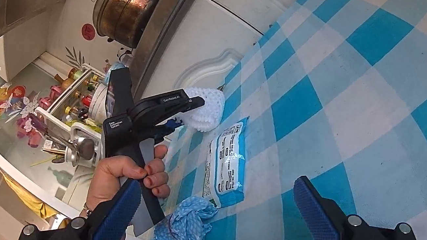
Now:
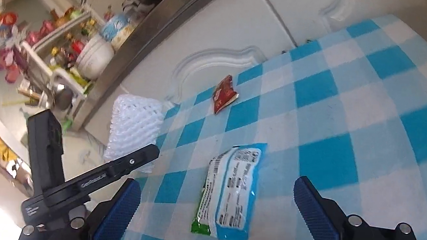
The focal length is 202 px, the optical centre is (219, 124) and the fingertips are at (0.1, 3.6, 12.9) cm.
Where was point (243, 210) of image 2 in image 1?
[235, 172]
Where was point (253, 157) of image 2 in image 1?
[237, 129]
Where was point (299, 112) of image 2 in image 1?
[268, 81]
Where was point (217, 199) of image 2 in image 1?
[213, 173]
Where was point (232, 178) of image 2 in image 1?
[222, 150]
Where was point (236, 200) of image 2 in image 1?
[227, 166]
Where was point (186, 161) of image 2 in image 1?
[195, 161]
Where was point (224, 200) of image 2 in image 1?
[219, 170]
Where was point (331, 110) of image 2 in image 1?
[292, 66]
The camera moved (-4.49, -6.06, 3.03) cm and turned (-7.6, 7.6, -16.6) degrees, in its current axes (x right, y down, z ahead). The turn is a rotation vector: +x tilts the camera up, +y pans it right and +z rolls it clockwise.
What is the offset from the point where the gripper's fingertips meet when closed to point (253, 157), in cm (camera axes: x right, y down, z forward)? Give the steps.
Same point in image 1: (237, 129)
Lens distortion: small
With the camera's turn undone = (237, 129) rotated by (7.6, -7.6, 16.6) degrees = (212, 104)
Disparity in y = 104 - 157 = -53 px
Pixels from centre = 104 - 124 = -20 px
Depth = (focal length * move down - pixels from centre * move ahead) / disparity = (202 * (-6.06) - (-20) * 3.03) / (-53) = (-1224.12 - (-60.6)) / (-53) = -1163.52 / (-53) = 22.0 cm
Right of the camera = (x - centre x) * depth / focal length = (253 - 219) * 22.0 / 202 = 3.7 cm
Down from the camera = (y - centre y) * depth / focal length = (157 - 124) * 22.0 / 202 = 3.6 cm
From the fingertips = (right, down, depth) - fingertips = (3.7, 3.6, 22.0) - (0.1, 3.6, 12.9) = (3.6, 0.0, 9.1) cm
Between the fingers? no
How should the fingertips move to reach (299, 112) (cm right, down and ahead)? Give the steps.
Same point in image 1: (268, 81)
Lens distortion: small
With the camera's turn undone = (268, 81) rotated by (7.6, -7.6, 16.6) degrees = (256, 66)
Disparity in y = 66 - 112 = -46 px
Pixels from centre = 66 - 124 = -58 px
Depth = (focal length * move down - pixels from centre * move ahead) / disparity = (202 * (-6.06) - (-58) * 3.03) / (-46) = (-1224.12 - (-175.74)) / (-46) = -1048.38 / (-46) = 22.8 cm
Right of the camera ~ 9.6 cm
Down from the camera ~ -1.5 cm
From the fingertips = (right, down, depth) - fingertips = (9.6, -1.5, 22.8) - (0.1, 3.6, 12.9) = (9.5, -5.1, 9.9) cm
Between the fingers? no
